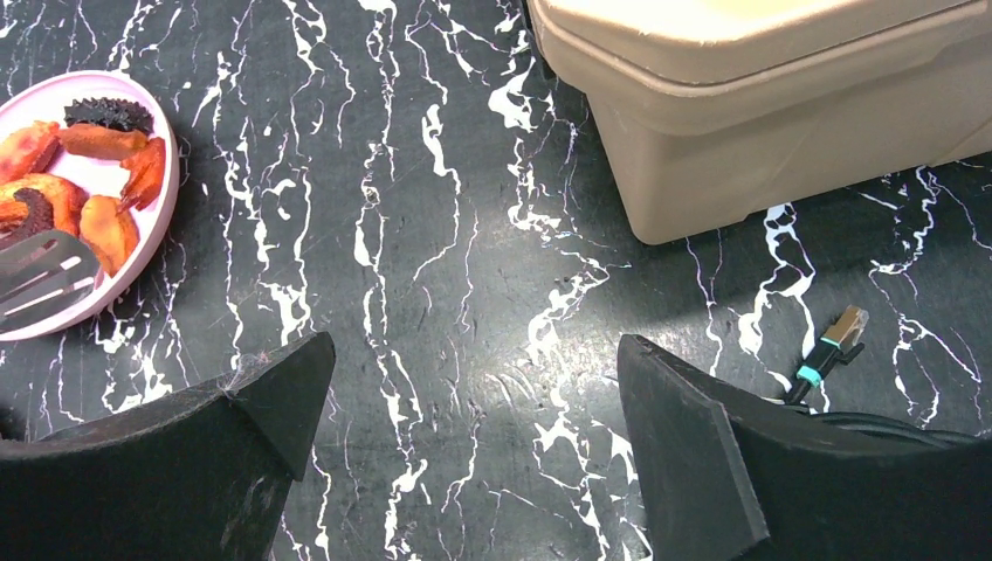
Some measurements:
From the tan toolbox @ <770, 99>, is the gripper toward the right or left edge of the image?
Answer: Left.
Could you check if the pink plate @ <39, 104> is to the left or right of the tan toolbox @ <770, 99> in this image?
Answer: Left.
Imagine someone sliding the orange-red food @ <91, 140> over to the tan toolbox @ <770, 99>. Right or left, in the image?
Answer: Right.
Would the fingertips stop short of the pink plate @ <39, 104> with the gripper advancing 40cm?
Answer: No.
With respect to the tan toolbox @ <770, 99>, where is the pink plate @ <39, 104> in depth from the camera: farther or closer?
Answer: Farther.
